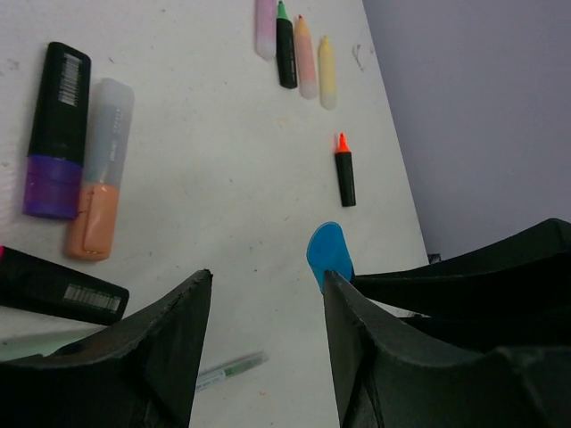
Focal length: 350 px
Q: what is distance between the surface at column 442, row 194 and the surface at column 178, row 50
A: Just about 595 millimeters.
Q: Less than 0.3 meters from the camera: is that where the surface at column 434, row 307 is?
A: yes
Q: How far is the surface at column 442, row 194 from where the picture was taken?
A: Approximately 712 millimeters.
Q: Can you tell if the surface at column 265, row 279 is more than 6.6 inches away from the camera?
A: yes
